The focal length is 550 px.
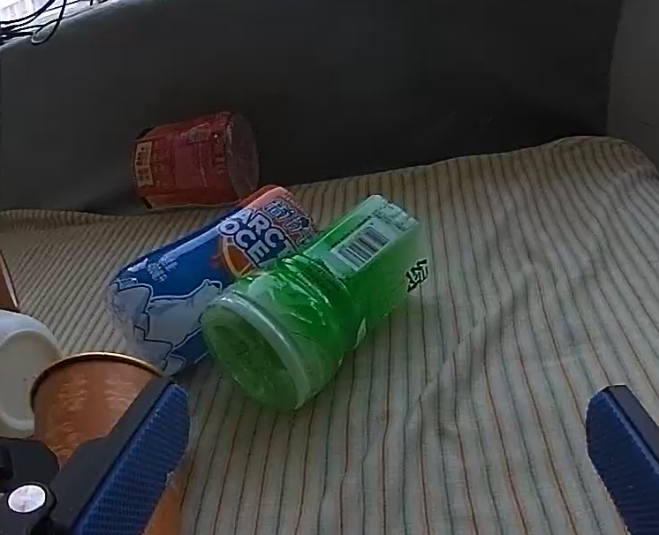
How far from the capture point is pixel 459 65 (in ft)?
1.459

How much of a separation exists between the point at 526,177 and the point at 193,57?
30.9cm

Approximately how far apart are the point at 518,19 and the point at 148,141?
340 millimetres

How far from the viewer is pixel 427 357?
0.887 feet

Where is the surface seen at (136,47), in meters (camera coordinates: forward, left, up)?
(0.456, 0.184, 0.201)

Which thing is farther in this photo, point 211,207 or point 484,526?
point 211,207

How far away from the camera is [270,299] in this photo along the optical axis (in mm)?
236

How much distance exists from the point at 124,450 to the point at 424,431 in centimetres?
16.7

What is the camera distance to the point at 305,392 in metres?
0.239

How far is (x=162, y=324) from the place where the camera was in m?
0.269

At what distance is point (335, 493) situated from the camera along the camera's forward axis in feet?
0.696

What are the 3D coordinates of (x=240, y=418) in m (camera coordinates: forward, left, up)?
(0.261, 0.045, -0.075)

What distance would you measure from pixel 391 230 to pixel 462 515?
0.149 metres

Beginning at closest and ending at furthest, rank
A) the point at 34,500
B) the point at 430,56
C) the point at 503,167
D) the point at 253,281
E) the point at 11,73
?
the point at 34,500, the point at 253,281, the point at 503,167, the point at 430,56, the point at 11,73

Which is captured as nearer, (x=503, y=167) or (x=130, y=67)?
(x=503, y=167)

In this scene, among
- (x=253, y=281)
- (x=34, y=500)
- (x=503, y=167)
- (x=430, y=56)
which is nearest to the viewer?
(x=34, y=500)

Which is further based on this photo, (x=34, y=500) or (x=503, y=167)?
(x=503, y=167)

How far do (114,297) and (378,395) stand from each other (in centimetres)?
14.6

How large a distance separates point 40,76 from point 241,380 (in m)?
0.413

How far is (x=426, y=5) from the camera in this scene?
1.378 feet

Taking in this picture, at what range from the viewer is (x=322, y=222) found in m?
0.405

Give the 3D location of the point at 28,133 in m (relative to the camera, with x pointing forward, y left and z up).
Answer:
(0.509, 0.327, 0.138)

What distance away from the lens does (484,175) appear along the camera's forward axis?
0.407m
